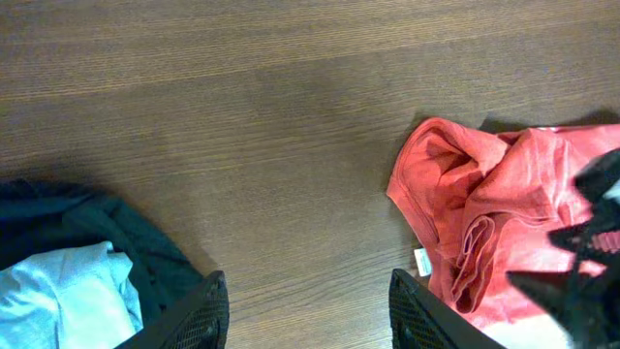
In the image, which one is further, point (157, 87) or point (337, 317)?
point (337, 317)

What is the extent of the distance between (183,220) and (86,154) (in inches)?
4.76

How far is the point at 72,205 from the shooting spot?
272mm

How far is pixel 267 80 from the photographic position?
353 millimetres

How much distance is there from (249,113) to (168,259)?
17.5 cm

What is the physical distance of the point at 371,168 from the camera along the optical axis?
14.58 inches

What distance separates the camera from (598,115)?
414mm

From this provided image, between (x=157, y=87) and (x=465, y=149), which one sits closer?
(x=157, y=87)

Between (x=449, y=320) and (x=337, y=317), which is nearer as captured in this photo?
(x=449, y=320)

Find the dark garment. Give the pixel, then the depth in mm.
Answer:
[107,228], 273 mm

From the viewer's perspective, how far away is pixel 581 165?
395 mm

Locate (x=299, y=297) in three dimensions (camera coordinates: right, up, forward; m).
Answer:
(-0.013, -0.139, 0.359)

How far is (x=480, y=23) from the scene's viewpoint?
389 millimetres

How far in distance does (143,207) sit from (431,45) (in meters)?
0.38

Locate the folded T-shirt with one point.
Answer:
(504,203)

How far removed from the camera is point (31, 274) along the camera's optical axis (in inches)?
9.53

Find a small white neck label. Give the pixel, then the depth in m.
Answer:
(424, 261), 0.379 m

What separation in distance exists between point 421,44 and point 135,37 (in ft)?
1.07

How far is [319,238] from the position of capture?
1.188 ft

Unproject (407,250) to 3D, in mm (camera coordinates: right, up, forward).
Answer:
(115, -90, 377)
